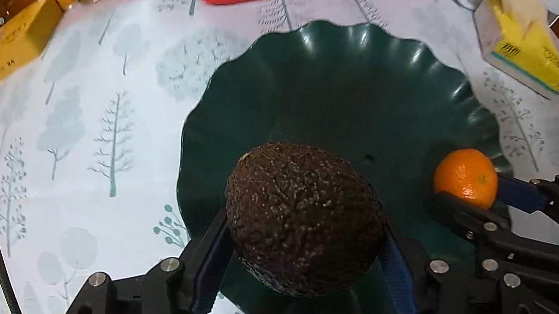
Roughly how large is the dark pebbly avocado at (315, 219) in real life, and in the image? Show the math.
Physical size ≈ 5.7 cm
Opposite edges: (226, 222), (383, 217)
Apparent size = sqrt((383 - 226)^2 + (222 - 217)^2) = 157 px
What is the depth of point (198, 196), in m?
0.14
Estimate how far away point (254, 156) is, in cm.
10.1
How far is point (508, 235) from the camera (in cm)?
8.7
